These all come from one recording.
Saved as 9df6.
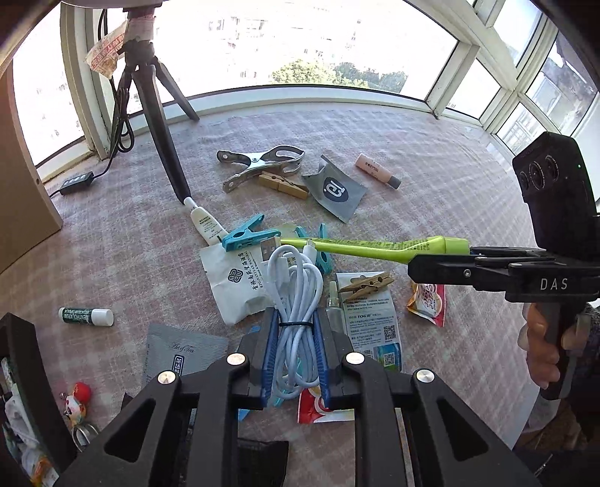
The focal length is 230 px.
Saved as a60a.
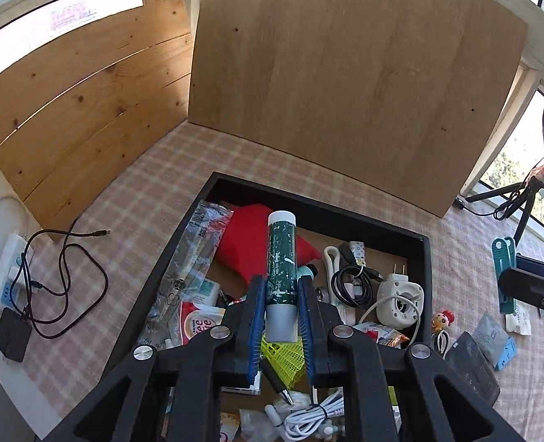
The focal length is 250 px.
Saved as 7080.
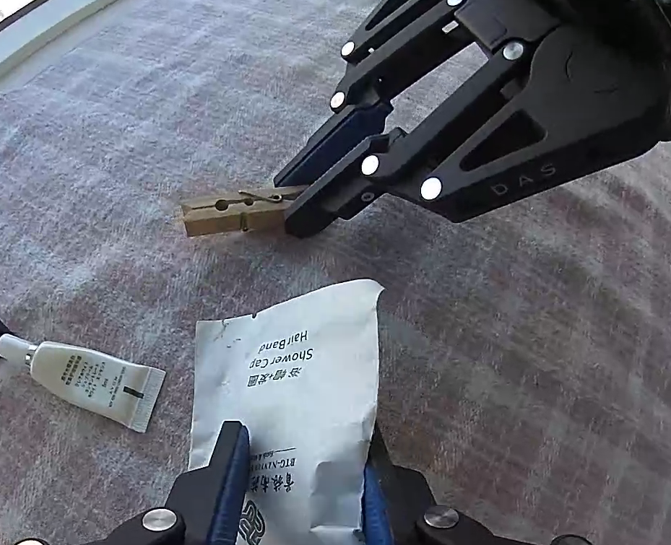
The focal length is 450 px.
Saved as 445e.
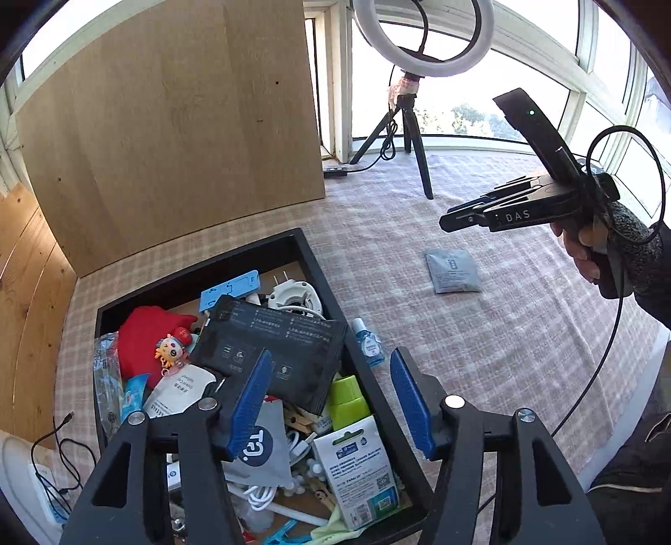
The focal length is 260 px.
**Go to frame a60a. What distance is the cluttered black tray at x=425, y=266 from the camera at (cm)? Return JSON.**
{"value_cm": 27.8}

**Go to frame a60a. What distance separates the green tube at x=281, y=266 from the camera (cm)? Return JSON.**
{"value_cm": 12.3}

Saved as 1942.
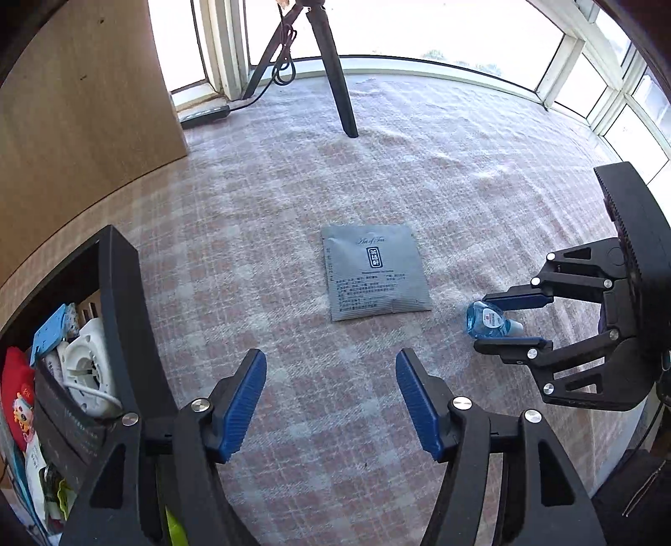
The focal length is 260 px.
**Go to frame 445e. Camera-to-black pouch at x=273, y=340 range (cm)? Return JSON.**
{"value_cm": 20.9}

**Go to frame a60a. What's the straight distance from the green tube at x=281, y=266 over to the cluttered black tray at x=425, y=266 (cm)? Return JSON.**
{"value_cm": 24.9}

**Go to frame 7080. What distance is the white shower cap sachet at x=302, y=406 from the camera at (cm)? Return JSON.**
{"value_cm": 10.9}

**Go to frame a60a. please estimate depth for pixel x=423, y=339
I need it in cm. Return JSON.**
{"value_cm": 22.1}

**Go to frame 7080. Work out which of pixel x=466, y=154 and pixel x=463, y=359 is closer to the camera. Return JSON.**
{"value": "pixel x=466, y=154"}

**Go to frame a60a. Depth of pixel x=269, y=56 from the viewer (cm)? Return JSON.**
{"value_cm": 35.1}

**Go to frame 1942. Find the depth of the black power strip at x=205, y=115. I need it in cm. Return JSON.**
{"value_cm": 23.9}

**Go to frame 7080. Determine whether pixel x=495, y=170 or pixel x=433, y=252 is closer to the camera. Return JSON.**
{"value": "pixel x=495, y=170"}

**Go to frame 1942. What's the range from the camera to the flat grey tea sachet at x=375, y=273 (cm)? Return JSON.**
{"value_cm": 17.8}

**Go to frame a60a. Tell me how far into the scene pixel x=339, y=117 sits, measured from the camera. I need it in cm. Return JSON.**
{"value_cm": 37.2}

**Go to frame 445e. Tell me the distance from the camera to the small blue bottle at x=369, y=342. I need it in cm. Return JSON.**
{"value_cm": 25.7}

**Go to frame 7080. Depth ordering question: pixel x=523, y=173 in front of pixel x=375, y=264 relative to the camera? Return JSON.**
{"value": true}

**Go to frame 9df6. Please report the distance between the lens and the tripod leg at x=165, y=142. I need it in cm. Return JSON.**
{"value_cm": 18.1}

